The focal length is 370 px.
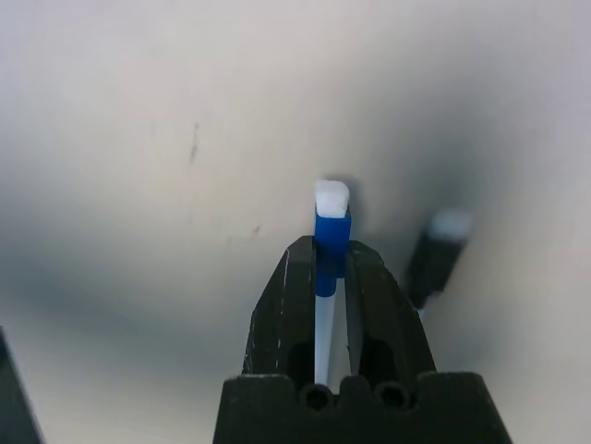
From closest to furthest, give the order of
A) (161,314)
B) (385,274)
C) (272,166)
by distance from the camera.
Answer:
(385,274) → (272,166) → (161,314)

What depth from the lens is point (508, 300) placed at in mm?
145

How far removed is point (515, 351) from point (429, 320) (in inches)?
1.64

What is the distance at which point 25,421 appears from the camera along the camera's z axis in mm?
180

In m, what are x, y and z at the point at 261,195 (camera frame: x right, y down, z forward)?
(-0.011, -0.009, 0.133)

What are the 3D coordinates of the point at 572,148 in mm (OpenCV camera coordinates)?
(94, -24, 121)

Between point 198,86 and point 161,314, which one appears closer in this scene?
point 198,86

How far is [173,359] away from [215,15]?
144mm

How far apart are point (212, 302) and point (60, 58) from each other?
0.341 feet

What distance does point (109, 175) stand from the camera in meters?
0.133

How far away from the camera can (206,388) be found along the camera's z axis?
0.569 feet

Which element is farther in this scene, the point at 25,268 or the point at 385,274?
the point at 25,268

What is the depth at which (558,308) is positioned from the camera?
0.145 meters

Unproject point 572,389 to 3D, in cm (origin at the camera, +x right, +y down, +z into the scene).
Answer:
(12.6, 7.7, 16.1)

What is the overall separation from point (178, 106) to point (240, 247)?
0.056 metres

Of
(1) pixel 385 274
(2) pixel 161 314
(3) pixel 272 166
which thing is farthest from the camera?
(2) pixel 161 314

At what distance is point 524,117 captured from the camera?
0.118m

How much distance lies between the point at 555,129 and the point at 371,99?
6.2 cm

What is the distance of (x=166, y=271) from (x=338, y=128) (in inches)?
3.50

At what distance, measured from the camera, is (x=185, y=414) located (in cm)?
18.1

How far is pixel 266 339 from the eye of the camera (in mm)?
83

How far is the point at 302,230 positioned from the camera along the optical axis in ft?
0.453
